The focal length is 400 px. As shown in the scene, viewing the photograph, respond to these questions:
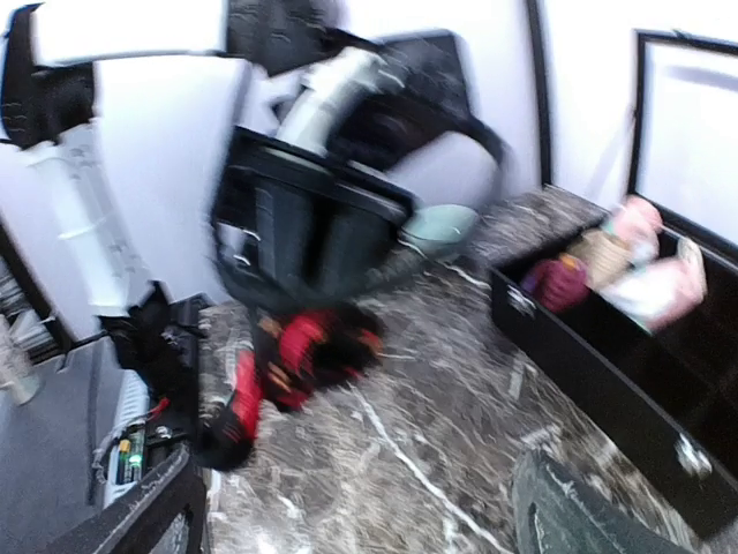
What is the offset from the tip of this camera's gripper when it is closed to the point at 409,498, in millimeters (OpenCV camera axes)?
(44, 135, 205)

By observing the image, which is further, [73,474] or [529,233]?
[529,233]

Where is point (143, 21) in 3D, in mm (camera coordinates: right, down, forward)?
(-141, -169, 196)

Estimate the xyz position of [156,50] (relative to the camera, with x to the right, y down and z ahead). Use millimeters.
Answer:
(-133, -149, 207)

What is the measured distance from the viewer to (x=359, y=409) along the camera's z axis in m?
0.393

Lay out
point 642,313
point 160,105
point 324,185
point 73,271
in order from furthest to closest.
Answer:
point 73,271
point 160,105
point 642,313
point 324,185

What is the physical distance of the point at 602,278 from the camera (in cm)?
39.8

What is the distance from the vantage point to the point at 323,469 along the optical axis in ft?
1.119

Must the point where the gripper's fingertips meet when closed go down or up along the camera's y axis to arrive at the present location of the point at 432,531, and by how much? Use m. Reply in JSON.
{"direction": "down", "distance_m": 0.152}

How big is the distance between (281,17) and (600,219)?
0.457 metres

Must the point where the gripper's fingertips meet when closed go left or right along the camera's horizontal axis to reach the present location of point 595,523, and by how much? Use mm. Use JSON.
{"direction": "right", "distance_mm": 45}

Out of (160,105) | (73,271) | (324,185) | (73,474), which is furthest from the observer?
(73,271)

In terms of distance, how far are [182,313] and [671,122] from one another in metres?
0.769

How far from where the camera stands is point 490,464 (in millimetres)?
307

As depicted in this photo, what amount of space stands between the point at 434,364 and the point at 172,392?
1.064 feet

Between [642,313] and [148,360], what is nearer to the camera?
[642,313]

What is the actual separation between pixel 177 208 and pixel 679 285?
26.54 inches

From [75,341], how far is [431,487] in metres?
0.660

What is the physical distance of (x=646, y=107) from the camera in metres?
0.376

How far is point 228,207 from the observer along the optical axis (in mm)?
191

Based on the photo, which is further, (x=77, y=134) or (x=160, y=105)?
(x=160, y=105)

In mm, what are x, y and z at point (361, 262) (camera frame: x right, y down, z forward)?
(1, -6, 170)

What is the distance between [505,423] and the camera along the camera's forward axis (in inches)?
13.31

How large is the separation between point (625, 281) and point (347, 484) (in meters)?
0.334

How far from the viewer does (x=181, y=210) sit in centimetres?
58.3

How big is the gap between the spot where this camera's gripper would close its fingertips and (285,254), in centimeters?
9.1

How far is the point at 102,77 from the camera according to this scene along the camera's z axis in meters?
0.443
